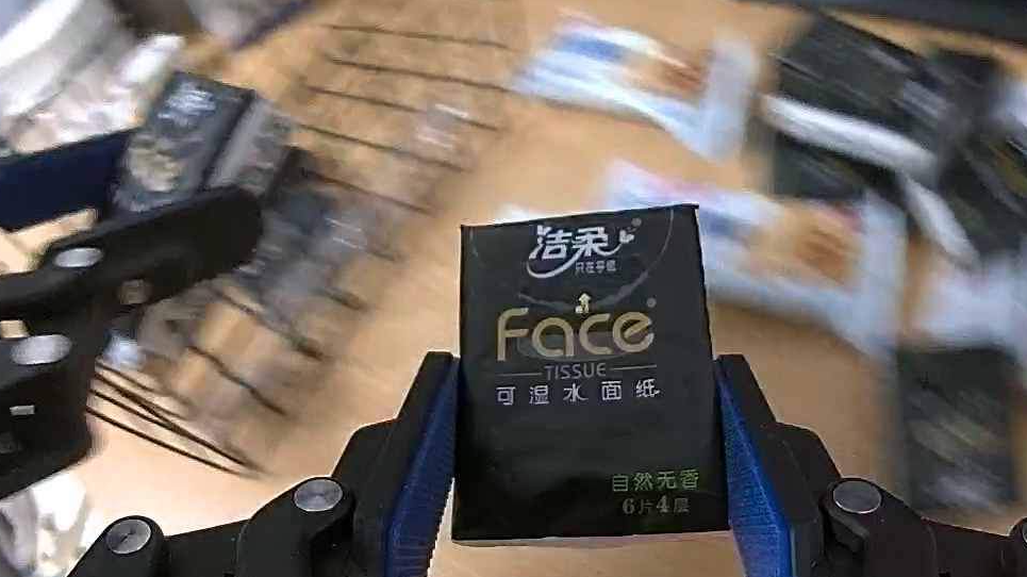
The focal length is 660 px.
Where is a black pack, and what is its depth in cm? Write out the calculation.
Position in the image: (589, 429)
Edge pixels: (461, 385), (713, 367)
Size in the image = √((713 - 461)² + (385 - 367)²) = 253 px
True size ≈ 4.4 cm
Distance = focal length × true size / size in the image = 660 × 4.4 / 253 = 11.5 cm
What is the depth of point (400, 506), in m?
0.08
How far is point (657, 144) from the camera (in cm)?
30.8
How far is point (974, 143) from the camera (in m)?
0.23
